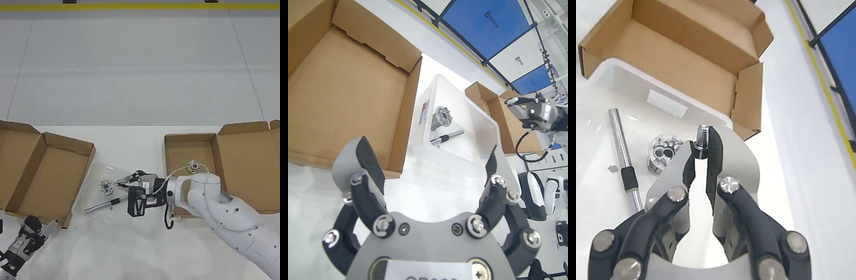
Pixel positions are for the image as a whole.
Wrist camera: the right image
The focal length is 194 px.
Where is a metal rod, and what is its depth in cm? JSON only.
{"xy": [619, 145], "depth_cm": 28.7}
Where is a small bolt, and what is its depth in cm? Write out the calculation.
Pixel: (701, 139)
Endpoints: (698, 158), (703, 124)
Apparent size = √((703 − 698)² + (158 − 124)²) = 34 px
Physical size ≈ 2.1 cm
Distance = focal length × physical size / apparent size = 194 × 2.1 / 34 = 12.0 cm
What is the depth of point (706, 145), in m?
0.12
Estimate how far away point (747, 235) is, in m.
0.07
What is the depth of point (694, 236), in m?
0.29
